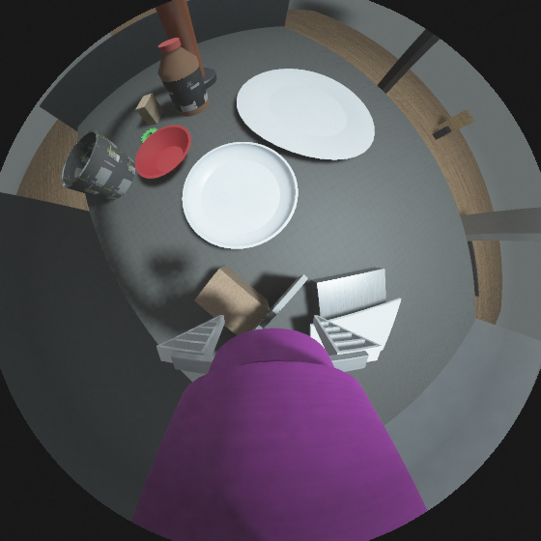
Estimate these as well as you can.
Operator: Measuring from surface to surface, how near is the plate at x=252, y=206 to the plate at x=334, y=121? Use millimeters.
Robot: 14 millimetres
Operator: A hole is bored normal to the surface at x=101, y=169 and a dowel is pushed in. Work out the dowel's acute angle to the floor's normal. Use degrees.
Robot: 89°
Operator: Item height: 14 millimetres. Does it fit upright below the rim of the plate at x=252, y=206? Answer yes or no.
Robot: Yes
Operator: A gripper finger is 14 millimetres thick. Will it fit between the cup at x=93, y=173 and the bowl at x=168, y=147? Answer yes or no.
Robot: Yes
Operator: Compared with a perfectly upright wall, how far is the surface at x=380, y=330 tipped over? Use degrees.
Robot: 70°
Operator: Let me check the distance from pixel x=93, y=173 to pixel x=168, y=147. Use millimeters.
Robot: 138 millimetres
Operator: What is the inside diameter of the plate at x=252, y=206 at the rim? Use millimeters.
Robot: 156 millimetres
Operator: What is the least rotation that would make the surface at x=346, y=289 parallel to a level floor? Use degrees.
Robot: 0°
